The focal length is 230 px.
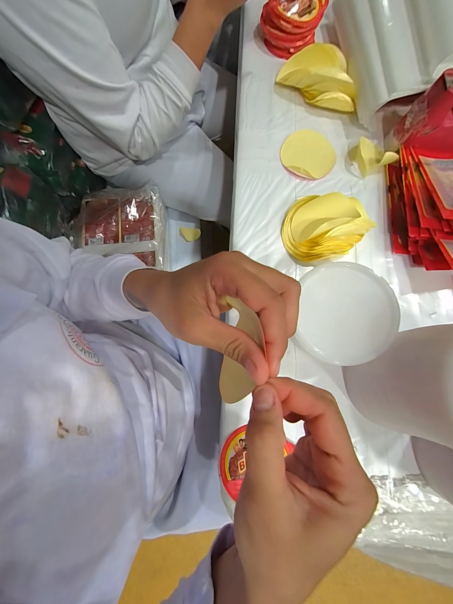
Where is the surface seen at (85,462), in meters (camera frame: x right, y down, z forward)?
(-0.126, 0.143, 0.205)

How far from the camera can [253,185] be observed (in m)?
0.394

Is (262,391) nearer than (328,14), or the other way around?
(262,391)

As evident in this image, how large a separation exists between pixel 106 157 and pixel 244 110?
1.069 ft

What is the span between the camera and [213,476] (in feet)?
1.302

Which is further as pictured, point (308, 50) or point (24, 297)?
point (308, 50)

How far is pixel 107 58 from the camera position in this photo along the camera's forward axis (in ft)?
1.077

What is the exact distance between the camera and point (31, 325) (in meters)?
0.197

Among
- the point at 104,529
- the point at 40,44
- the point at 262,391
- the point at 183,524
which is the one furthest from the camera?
the point at 183,524

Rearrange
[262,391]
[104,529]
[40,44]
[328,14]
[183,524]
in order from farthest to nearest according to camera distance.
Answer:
[328,14], [183,524], [40,44], [104,529], [262,391]

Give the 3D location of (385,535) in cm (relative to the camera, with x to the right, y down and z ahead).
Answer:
(19.5, 28.8, 28.3)

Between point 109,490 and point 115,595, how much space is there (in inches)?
3.13

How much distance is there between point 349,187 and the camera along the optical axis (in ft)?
1.299

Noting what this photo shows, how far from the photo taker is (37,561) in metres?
0.155

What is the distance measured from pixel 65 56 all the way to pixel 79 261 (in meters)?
0.269

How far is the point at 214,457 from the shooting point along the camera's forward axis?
0.404 meters

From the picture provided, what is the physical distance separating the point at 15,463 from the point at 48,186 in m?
0.578

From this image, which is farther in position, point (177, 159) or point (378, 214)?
point (177, 159)

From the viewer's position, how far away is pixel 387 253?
36.8 cm

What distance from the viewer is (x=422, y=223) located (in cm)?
32.8

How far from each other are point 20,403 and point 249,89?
0.583m

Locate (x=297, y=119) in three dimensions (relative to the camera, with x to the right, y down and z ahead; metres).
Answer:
(0.130, -0.336, 0.423)

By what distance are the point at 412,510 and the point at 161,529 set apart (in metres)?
0.372
